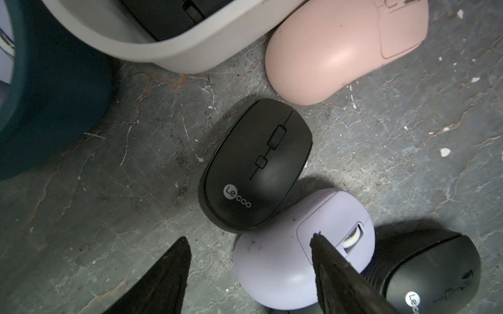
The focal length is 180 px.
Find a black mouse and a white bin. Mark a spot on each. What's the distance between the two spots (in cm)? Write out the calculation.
Black mouse: at (252, 172), depth ≈ 11.5 cm
White bin: at (255, 21), depth ≈ 9.8 cm
Offset across the image ≈ 8.1 cm
Depth offset = 11.5 − 9.8 = 1.7 cm
Total distance = √(offset across the image² + depth offset²) = √(8.1² + 1.7²) = 8.3 cm
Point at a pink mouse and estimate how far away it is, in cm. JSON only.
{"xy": [338, 38], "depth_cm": 10.3}
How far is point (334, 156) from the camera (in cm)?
14.3
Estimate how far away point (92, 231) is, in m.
0.15
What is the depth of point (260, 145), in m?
0.12
